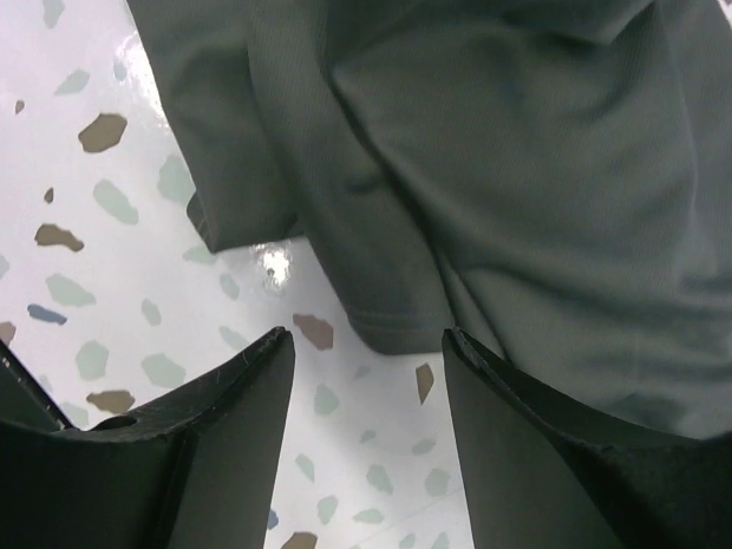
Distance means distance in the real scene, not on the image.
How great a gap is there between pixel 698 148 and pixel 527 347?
108mm

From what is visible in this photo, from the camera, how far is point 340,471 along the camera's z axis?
0.697ft

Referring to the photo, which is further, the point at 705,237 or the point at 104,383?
the point at 104,383

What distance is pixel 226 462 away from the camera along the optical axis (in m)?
0.082

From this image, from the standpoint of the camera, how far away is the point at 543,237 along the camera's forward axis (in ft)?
0.545

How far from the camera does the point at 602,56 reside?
157mm

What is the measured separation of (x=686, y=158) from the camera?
165 millimetres

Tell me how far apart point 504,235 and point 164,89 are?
128mm

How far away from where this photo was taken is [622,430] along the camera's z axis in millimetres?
69

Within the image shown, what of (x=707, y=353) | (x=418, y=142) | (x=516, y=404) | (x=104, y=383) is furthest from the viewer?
(x=104, y=383)

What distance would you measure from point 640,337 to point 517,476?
0.134 m

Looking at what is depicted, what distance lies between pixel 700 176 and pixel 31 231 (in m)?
0.274

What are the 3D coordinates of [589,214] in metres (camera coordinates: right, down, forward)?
(0.080, -0.021, 0.164)

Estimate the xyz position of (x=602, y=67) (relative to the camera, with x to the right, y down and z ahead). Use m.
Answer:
(0.081, -0.071, 0.158)

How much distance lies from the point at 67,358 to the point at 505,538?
19.4 centimetres

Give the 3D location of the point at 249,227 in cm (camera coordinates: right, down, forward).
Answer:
(-4.3, -1.8, 17.4)

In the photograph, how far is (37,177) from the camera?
185mm

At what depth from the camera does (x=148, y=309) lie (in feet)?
0.644

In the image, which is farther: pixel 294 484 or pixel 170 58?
pixel 294 484

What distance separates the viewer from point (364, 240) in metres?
0.172

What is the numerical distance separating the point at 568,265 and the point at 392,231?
6.5 cm

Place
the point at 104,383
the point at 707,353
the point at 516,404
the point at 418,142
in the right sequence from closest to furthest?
the point at 516,404 < the point at 418,142 < the point at 707,353 < the point at 104,383

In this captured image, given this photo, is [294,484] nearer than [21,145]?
No
